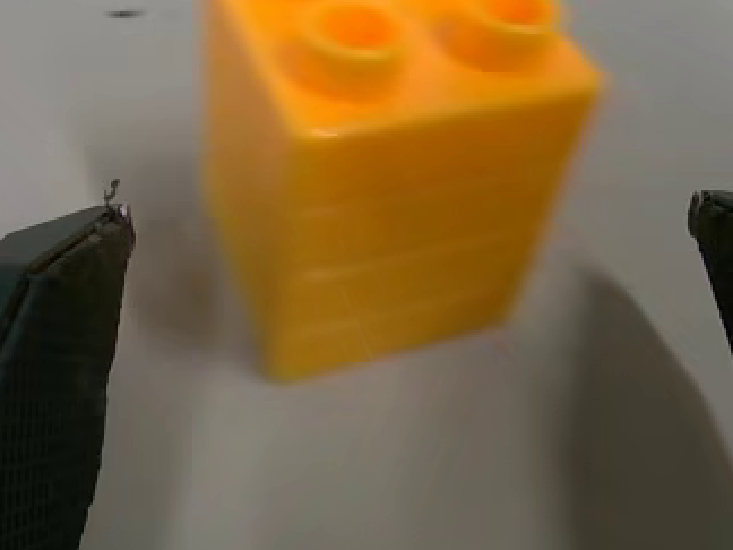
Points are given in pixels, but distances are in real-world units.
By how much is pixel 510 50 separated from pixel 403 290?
2.9cm

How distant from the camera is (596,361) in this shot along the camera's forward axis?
11.4 centimetres

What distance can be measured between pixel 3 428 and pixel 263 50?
4.2cm

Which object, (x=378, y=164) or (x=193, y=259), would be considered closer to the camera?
(x=378, y=164)

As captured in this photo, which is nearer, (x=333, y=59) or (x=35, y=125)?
(x=333, y=59)

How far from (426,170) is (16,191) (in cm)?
6.3

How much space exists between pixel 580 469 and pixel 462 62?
0.049m

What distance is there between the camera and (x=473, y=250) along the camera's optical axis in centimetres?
9.9

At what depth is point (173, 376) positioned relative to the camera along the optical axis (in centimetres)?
10.6

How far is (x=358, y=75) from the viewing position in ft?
0.262

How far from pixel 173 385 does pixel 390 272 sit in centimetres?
3.0

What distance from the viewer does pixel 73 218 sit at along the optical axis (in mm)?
95

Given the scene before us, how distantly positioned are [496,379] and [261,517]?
0.033 meters

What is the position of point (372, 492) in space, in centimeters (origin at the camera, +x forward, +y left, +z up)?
(10.0, -0.1, -2.4)

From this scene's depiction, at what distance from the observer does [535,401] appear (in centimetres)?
11.0

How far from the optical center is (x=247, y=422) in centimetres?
10.3

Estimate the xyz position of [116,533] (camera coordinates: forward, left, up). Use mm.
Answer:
(93, 26, -26)

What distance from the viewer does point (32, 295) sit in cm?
7.2

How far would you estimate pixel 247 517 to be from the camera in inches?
3.80

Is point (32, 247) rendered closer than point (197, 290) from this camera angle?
Yes

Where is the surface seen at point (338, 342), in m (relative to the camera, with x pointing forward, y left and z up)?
(0.104, 0.003, -0.008)
